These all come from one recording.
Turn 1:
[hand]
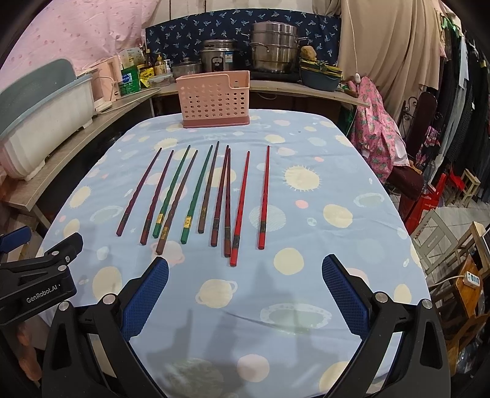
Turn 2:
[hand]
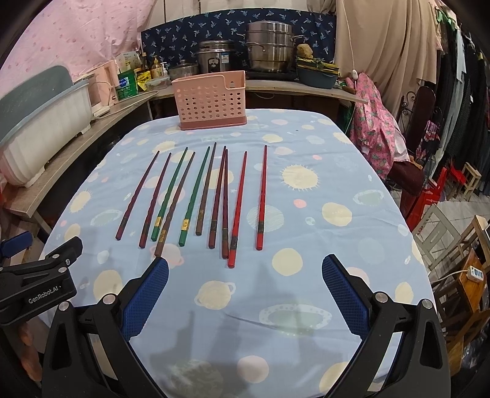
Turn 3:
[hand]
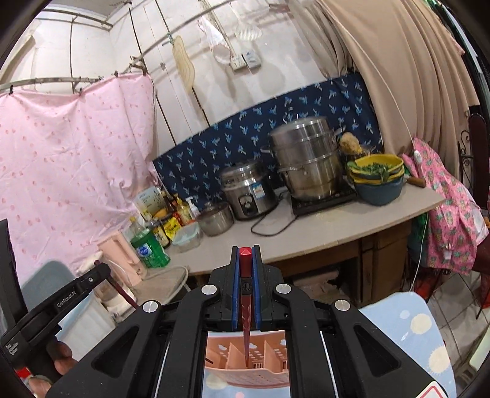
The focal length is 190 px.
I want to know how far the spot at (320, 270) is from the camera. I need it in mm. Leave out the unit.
1033

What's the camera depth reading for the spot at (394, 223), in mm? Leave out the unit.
490

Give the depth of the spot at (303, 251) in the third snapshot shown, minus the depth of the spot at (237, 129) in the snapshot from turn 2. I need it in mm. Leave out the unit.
123

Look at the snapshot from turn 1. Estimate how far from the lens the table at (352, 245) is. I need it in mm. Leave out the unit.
221

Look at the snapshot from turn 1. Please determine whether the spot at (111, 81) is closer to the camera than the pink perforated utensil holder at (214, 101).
No.

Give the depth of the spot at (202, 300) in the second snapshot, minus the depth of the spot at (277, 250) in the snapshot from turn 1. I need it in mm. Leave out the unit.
-41

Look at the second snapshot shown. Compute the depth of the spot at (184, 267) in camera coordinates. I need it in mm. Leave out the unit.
208

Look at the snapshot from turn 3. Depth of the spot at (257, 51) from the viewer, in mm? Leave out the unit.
907

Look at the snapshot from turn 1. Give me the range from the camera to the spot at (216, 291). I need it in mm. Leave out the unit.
188

